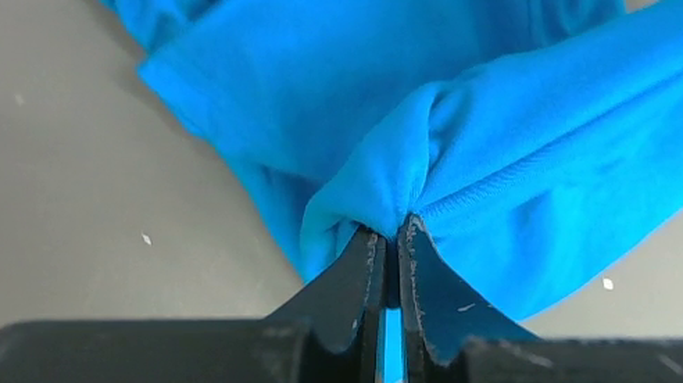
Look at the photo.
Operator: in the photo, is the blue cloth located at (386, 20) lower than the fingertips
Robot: no
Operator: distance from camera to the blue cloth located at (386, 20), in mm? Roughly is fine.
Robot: 228
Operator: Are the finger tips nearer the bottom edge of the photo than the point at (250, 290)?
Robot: no
